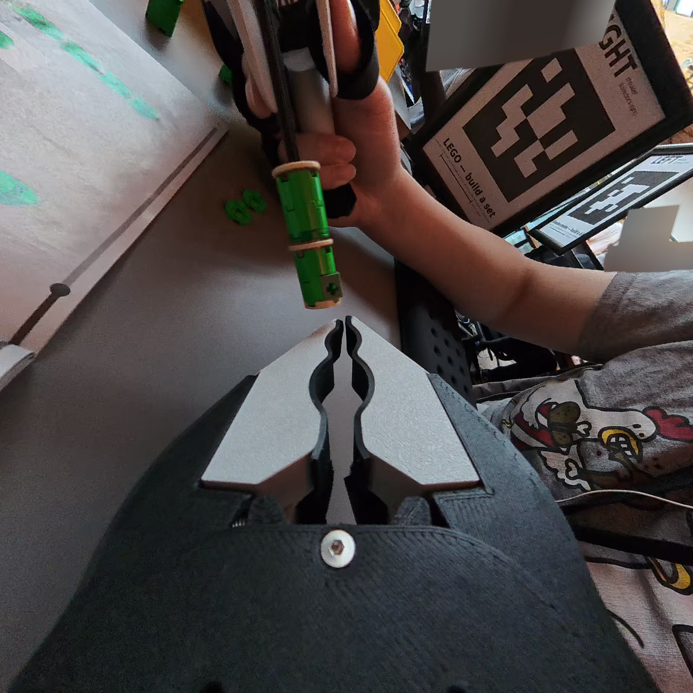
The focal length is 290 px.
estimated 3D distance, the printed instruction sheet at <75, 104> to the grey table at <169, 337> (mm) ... 117
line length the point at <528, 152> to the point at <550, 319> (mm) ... 329
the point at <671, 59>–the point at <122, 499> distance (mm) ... 684
